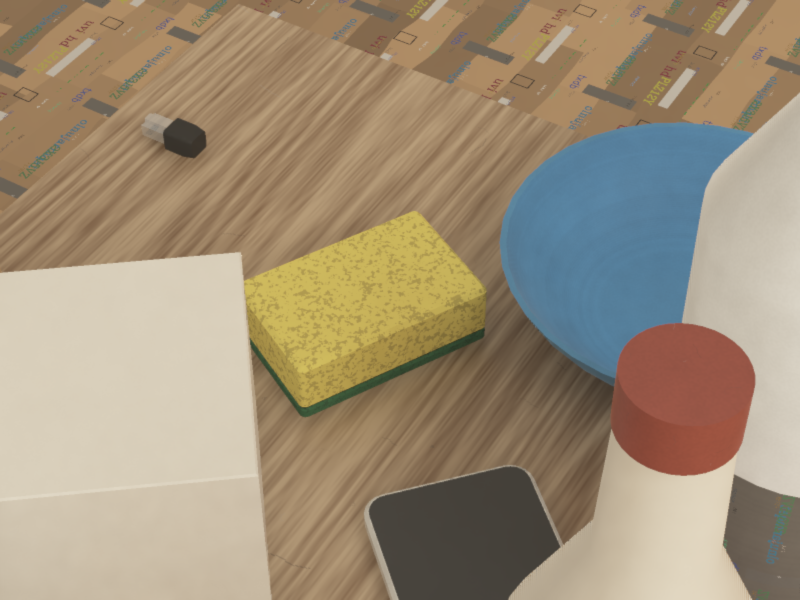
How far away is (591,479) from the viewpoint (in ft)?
2.376

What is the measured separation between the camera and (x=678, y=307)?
2.591ft

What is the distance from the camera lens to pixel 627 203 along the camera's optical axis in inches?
32.32

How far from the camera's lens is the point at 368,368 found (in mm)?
749

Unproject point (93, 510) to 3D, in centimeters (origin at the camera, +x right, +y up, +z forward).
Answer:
(-11.1, -7.7, 61.0)

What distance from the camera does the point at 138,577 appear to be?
64.3 centimetres

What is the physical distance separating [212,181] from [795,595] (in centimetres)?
40.7

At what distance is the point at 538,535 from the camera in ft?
2.276

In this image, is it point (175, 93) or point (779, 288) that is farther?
point (175, 93)

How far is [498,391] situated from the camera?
2.491ft

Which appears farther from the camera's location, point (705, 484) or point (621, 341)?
point (621, 341)

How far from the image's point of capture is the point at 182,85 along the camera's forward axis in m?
0.912

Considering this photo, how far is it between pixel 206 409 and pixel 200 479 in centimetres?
3.3

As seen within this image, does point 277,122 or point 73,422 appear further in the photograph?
point 277,122

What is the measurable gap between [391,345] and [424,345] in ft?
0.065

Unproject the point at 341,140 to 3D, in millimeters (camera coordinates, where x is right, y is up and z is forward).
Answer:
(-31, 84, 880)

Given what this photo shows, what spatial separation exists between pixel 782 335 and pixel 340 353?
0.942 feet
